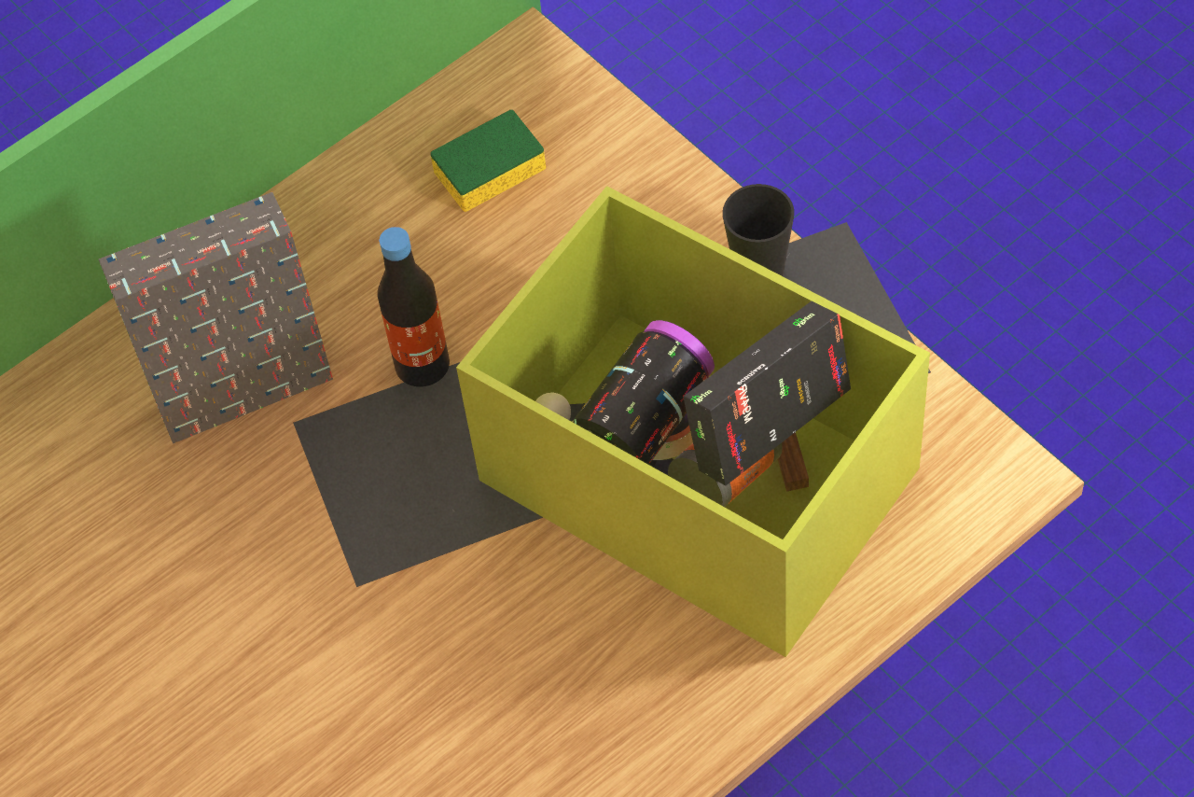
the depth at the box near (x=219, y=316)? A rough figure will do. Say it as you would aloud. eight feet
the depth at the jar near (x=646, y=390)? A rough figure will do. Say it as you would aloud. eight feet
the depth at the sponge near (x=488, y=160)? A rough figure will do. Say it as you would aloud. nine feet
